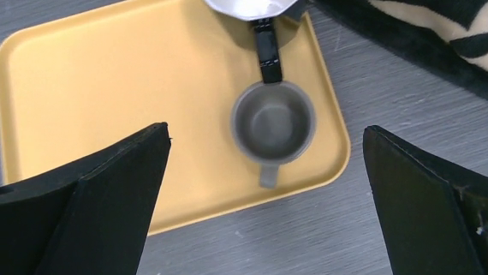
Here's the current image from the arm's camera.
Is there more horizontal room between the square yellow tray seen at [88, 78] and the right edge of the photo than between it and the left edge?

yes

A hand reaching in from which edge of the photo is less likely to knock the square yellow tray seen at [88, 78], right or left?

right

